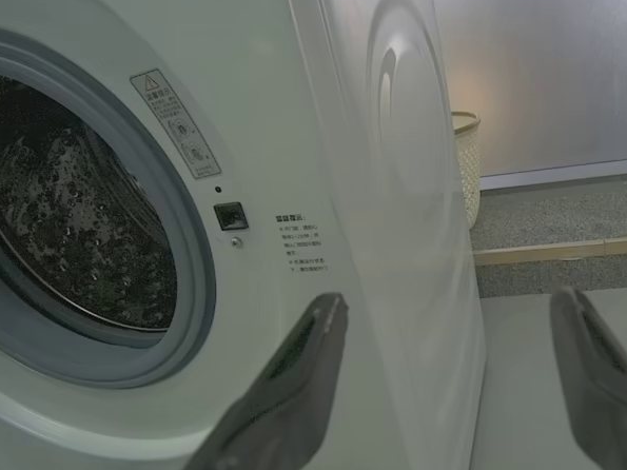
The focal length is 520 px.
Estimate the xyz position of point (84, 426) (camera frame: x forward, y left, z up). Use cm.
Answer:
(64.0, 24.4, -21.0)

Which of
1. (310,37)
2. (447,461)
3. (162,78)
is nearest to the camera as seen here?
(310,37)

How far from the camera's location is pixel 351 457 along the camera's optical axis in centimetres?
48.9

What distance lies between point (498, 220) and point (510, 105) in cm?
32.2

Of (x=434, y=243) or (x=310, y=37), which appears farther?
(x=434, y=243)

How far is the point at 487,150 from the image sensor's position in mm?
1350

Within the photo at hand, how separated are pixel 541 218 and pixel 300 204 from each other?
0.934 meters

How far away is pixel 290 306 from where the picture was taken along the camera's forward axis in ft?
1.428

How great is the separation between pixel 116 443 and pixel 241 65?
455 millimetres

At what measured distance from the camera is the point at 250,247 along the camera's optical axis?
449 millimetres

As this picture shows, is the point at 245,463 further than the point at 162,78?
No

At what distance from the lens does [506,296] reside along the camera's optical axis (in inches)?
43.59

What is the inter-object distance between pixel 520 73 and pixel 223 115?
108.3 cm

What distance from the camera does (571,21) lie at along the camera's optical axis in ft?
3.754

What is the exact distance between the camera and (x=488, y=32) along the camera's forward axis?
48.34 inches

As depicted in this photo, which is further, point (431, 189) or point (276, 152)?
point (431, 189)

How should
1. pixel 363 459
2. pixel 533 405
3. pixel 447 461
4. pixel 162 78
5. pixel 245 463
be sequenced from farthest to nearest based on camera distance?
pixel 533 405 > pixel 447 461 > pixel 363 459 > pixel 162 78 > pixel 245 463

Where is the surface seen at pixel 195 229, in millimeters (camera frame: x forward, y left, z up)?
(460, 93, 5)

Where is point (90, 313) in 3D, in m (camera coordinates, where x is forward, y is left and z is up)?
(0.687, 0.255, -0.092)

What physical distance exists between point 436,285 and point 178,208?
31.4 cm

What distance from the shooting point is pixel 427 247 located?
1.949 feet

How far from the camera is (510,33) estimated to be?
1208 millimetres

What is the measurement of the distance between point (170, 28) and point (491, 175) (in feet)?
3.797
